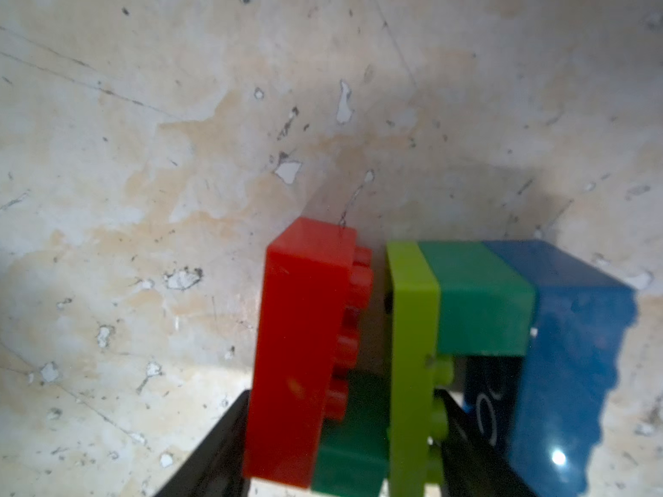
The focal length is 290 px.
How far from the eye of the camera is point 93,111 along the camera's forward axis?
0.292 feet

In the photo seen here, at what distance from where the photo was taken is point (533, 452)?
0.069 meters

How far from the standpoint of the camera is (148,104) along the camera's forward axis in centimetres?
8.6

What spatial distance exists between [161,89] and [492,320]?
0.349 feet

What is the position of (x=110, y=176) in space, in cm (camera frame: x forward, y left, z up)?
(9.4, 7.2, 2.2)

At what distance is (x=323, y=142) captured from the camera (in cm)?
8.4

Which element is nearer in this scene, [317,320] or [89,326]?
[317,320]

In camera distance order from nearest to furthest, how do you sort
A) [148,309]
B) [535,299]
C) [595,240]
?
[535,299] → [595,240] → [148,309]

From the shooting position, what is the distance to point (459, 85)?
0.076 metres

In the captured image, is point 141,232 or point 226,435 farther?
point 141,232

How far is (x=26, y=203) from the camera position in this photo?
10.0 centimetres

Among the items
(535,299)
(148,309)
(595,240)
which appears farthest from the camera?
(148,309)

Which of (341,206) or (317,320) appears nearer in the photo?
(317,320)

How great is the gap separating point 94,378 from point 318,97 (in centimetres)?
13.4

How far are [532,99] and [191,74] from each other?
95 mm

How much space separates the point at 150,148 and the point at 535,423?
127 millimetres

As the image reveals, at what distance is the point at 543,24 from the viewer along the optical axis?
0.070 meters

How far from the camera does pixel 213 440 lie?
70mm

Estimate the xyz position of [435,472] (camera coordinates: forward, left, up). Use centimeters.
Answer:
(7.2, -2.6, -5.2)

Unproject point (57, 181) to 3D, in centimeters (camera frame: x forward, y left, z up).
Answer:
(9.7, 9.1, 2.1)

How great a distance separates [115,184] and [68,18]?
1.73 inches

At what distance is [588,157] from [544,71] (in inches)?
0.99

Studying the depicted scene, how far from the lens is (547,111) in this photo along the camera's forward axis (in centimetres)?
7.6
